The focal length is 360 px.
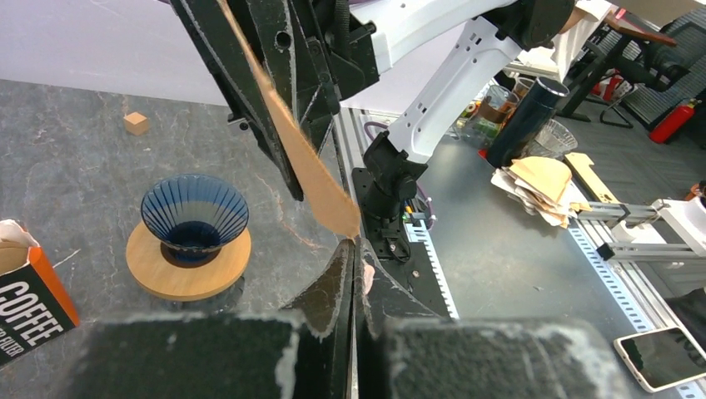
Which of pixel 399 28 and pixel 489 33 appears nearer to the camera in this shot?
pixel 399 28

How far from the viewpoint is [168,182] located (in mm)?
353

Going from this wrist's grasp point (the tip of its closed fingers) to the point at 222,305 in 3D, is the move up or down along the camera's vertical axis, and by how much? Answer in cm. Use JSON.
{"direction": "down", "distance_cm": 11.3}

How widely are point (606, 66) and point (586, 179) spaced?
2.30m

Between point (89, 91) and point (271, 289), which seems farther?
point (89, 91)

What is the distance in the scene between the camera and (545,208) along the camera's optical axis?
0.73 m

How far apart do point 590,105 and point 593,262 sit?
11.778 ft

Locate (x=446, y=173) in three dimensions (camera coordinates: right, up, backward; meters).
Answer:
(0.187, 0.058, -0.768)

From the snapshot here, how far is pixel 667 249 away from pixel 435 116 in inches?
25.97

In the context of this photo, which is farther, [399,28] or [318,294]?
[399,28]

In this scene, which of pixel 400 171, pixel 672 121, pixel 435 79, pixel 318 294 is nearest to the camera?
pixel 318 294

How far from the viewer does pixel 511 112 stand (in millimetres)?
800

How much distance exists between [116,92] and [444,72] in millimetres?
595

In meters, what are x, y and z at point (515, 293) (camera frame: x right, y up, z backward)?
(0.259, -0.154, -0.592)

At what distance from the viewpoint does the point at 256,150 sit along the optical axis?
2.150ft

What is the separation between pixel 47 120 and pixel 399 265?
1.996 feet

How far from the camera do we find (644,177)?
2.81 metres

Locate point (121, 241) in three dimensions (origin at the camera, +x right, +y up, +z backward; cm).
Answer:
(-31.2, -5.4, -47.0)

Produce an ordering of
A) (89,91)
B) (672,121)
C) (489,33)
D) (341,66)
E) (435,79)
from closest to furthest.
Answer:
(341,66) → (489,33) → (435,79) → (89,91) → (672,121)

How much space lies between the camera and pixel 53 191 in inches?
19.33

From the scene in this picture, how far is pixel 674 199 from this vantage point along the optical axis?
270.0 centimetres

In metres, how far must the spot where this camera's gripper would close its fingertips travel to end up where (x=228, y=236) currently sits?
0.25

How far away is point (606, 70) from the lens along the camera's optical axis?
3.12 m

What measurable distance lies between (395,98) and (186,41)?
44.1 centimetres

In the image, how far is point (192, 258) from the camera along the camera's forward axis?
0.36 metres

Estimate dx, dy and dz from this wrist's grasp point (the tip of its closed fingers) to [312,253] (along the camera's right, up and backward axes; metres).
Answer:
(-0.067, -0.061, -0.390)

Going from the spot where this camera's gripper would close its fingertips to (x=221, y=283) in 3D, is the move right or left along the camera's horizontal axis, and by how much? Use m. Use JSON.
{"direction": "left", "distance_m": 0.135}
